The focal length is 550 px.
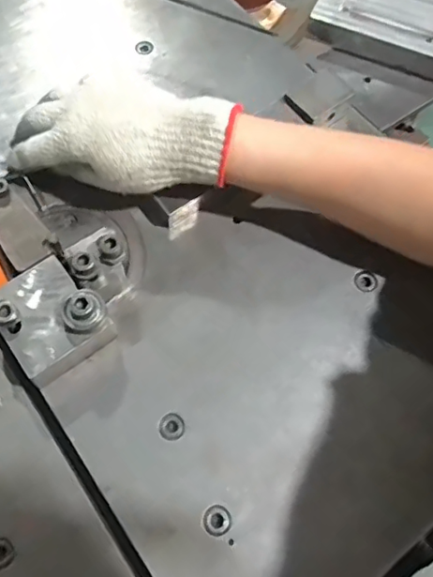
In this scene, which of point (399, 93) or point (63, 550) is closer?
point (63, 550)

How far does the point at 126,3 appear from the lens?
534 mm

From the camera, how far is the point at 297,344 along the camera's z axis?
1.334 ft

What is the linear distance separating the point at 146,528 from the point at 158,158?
0.799 ft

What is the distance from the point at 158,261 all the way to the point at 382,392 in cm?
18.8

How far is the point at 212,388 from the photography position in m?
0.393

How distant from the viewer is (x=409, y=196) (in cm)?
36.7

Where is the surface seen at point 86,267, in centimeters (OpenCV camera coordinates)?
(-9.0, -1.5, 37.3)

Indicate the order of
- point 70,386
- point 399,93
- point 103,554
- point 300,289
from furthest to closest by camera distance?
1. point 399,93
2. point 300,289
3. point 70,386
4. point 103,554

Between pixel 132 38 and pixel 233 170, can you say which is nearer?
pixel 233 170

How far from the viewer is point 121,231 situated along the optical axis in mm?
429

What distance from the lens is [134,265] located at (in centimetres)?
41.9

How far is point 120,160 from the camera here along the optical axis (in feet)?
1.246

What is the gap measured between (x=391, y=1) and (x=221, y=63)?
17.4cm

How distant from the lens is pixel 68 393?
37.5 centimetres

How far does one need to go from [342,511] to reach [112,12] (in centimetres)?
48.8

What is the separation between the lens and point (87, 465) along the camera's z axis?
358 millimetres

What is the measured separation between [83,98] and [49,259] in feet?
0.393

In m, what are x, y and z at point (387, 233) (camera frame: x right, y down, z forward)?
(0.121, -0.040, 0.393)

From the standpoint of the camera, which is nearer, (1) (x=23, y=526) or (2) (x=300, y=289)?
(1) (x=23, y=526)

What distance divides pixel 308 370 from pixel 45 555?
210 millimetres

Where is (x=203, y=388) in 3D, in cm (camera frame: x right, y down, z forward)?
(-0.9, 7.0, 39.1)

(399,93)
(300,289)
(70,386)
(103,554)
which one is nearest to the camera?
(103,554)
